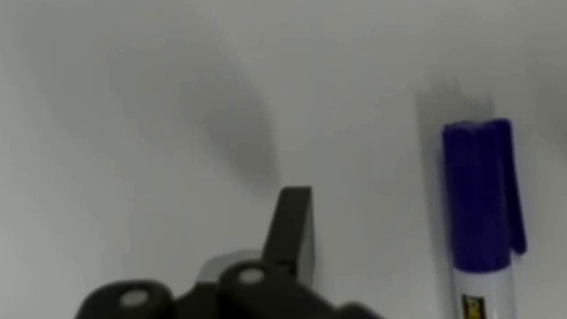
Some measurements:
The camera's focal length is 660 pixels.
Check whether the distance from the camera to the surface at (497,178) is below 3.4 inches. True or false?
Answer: false
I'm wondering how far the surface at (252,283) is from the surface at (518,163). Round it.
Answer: about 4 inches
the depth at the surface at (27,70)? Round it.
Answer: about 7 inches
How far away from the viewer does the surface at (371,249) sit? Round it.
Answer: about 7 inches
